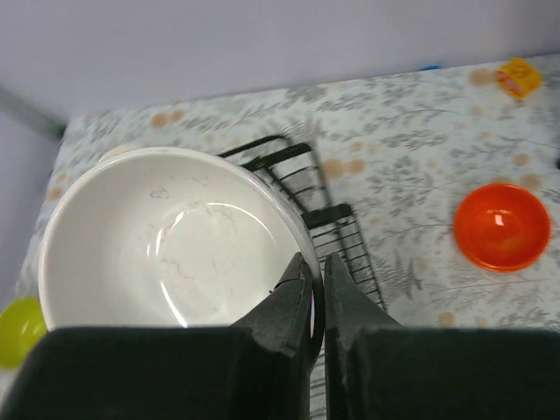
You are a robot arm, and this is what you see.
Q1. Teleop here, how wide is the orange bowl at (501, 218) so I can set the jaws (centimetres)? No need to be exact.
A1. 11 centimetres

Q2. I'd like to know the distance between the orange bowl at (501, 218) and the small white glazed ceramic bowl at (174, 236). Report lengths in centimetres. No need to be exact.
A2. 44 centimetres

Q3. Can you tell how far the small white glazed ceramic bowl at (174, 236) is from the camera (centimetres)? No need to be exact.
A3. 18 centimetres

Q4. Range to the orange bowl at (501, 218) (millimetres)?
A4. 496 millimetres

